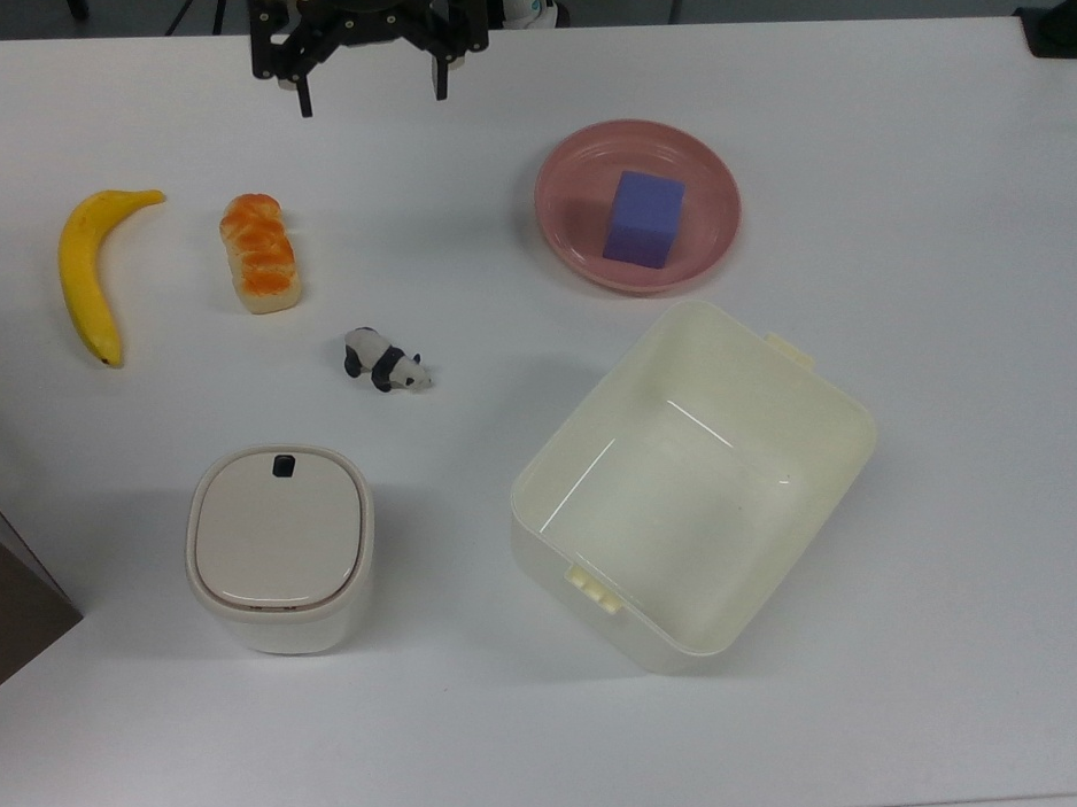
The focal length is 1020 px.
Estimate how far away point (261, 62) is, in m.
0.63
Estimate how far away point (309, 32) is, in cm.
63.7
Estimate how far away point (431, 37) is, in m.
0.63
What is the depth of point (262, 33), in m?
0.61
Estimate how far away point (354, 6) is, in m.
0.57
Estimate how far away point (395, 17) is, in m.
0.61
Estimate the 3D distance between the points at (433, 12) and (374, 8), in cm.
8.5
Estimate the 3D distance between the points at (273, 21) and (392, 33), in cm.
7.4
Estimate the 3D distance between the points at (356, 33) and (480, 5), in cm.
7.8
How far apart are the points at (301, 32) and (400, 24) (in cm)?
6.7
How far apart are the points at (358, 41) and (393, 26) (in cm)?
2.9
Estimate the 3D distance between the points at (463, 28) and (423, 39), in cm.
3.7
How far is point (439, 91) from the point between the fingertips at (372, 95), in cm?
4.6
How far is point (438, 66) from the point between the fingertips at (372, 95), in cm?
5.5
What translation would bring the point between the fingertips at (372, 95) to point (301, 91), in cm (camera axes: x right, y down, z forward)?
-4.4, 0.7, -3.3
